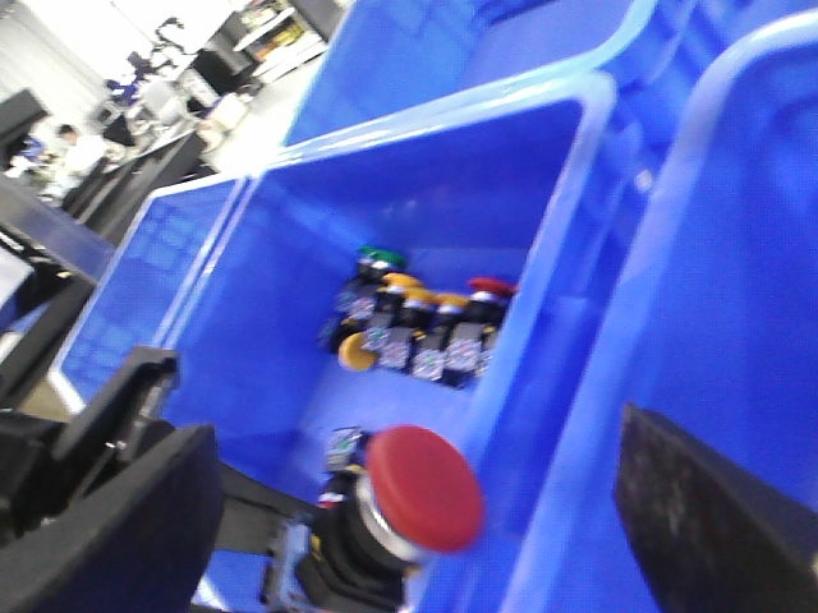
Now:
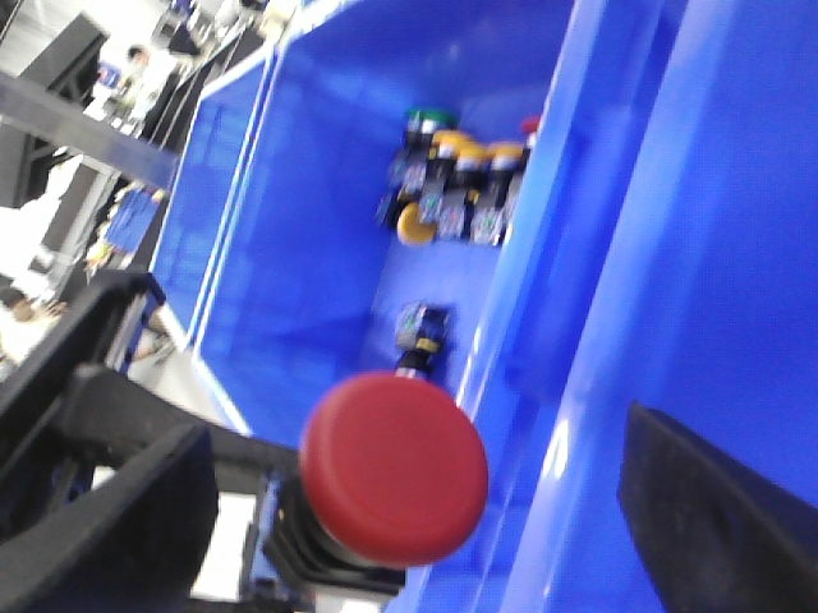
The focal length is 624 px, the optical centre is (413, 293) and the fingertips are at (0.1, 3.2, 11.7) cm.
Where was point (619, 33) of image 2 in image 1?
[577, 240]
